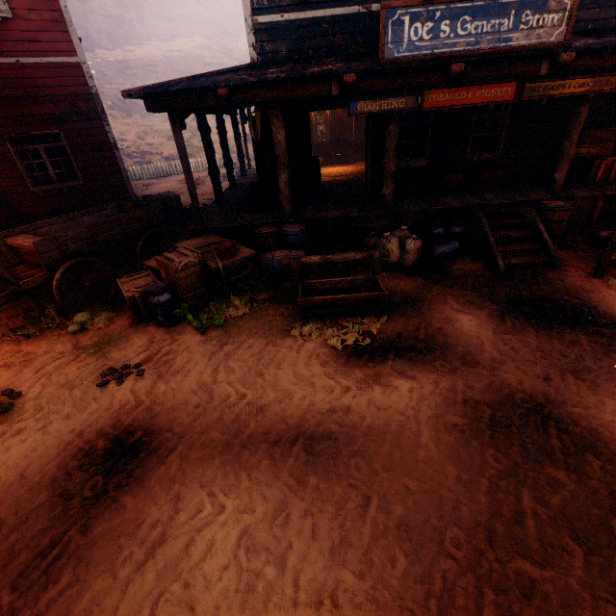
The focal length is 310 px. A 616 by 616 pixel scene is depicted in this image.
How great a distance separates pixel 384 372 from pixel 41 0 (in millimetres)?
12680

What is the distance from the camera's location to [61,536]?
288cm

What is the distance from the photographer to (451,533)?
2.63 m

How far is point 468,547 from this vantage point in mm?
2553

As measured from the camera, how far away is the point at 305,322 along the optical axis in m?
5.50

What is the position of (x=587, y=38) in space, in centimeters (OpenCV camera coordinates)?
(568, -547, 626)

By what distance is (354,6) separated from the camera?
22.7ft

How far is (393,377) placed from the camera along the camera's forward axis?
420cm

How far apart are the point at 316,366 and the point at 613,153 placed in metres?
10.7

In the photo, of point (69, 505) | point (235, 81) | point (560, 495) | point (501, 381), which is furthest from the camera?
point (235, 81)

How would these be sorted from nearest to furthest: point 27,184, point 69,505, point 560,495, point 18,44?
point 560,495 < point 69,505 < point 18,44 < point 27,184

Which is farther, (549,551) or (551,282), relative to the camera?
(551,282)

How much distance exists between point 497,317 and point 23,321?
893 cm

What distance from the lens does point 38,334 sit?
5863 millimetres

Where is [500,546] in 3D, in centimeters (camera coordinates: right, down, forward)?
(160, 197, 255)

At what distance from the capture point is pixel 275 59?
738 centimetres

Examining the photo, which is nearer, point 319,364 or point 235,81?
point 319,364

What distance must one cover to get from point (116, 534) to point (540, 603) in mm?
3511

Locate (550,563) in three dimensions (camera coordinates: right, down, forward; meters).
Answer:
(1.90, 2.01, 2.42)

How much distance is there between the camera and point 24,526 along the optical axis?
2.98 m

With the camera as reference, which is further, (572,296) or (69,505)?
(572,296)

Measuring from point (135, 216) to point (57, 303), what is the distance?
260 cm

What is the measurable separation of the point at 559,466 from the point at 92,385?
5.88 metres
